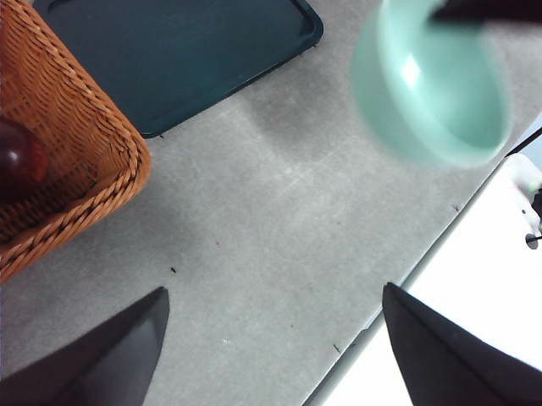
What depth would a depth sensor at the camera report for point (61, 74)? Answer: about 28.0 cm
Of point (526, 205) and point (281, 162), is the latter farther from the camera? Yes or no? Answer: no
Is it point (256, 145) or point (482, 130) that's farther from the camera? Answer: point (256, 145)
